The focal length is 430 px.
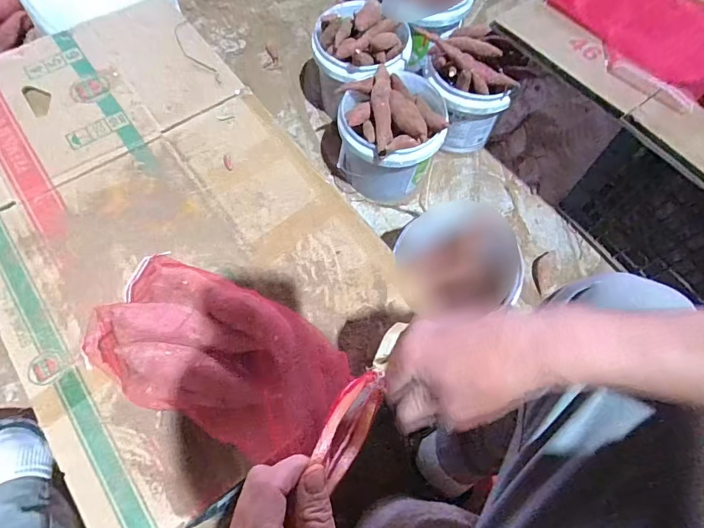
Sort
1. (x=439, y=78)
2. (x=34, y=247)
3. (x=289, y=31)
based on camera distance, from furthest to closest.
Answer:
1. (x=289, y=31)
2. (x=439, y=78)
3. (x=34, y=247)

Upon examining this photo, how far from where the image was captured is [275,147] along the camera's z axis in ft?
2.03

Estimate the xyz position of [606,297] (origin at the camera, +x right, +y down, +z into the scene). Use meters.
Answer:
(0.225, 0.030, 0.379)

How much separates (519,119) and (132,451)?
1.09 metres

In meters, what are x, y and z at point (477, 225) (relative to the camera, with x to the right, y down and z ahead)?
(0.208, -0.064, 0.714)

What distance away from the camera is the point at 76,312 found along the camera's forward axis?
1.707 ft

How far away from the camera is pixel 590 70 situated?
0.73 m

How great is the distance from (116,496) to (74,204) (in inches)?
14.69

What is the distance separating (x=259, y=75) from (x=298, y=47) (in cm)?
14.8

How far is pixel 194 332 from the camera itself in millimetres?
442

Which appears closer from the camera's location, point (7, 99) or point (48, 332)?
point (48, 332)

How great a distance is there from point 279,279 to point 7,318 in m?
0.32

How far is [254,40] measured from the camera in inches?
46.05

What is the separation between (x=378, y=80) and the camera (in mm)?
808

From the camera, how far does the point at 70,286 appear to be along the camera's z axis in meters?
0.53

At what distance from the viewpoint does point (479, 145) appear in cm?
100.7

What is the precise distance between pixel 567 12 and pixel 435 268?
1.729 feet

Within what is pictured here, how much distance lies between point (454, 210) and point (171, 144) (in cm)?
45.9

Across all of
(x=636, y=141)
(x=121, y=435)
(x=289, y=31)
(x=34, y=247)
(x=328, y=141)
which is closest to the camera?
(x=121, y=435)

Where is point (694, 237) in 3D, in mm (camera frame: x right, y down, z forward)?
(610, -47, 763)

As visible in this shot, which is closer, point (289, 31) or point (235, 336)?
point (235, 336)

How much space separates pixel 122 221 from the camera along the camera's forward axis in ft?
1.88
